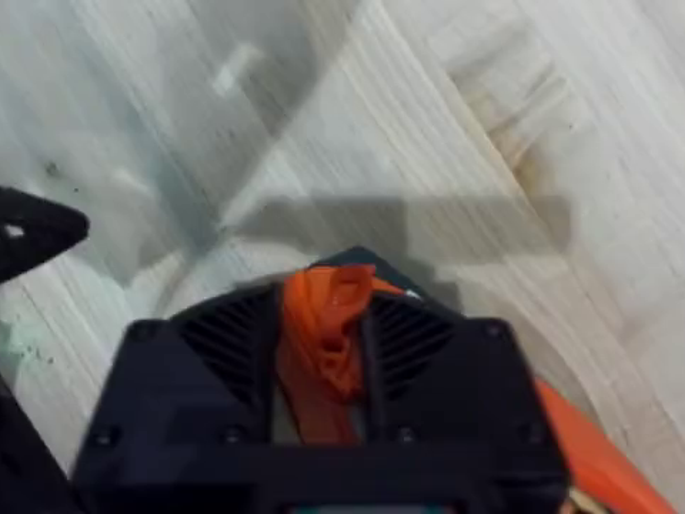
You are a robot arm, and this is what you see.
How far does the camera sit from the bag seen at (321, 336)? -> around 18.4 centimetres
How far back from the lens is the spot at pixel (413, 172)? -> around 26.7 centimetres
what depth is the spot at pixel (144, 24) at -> around 26.3 centimetres
